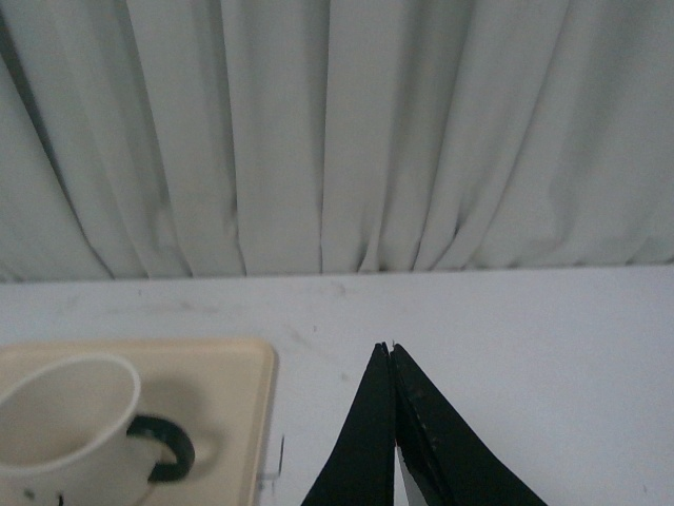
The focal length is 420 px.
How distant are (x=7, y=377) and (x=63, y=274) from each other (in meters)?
0.166

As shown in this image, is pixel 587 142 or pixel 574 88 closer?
pixel 574 88

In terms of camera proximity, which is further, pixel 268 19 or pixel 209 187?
pixel 209 187

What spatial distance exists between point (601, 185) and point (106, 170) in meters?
0.558

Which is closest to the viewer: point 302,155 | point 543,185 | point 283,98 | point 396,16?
point 396,16

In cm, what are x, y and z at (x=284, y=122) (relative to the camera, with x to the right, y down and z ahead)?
(-5.3, -13.7, 42.4)

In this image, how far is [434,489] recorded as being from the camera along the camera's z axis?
0.212 feet

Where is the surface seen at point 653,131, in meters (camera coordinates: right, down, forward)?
(0.344, -0.138, 0.452)

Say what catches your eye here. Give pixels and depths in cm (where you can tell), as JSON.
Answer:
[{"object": "plate", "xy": [237, 369], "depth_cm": 42.2}, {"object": "mug", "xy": [63, 427]}]

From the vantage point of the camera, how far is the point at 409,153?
45.7cm

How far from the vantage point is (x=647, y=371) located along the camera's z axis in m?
0.422

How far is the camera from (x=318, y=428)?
1.198 feet

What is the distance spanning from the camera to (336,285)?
54.8 cm

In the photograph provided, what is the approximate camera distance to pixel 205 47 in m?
0.377

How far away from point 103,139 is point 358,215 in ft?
0.914

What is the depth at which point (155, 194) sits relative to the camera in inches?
18.57

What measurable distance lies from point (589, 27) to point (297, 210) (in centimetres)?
34.4

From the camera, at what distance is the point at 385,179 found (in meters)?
0.464
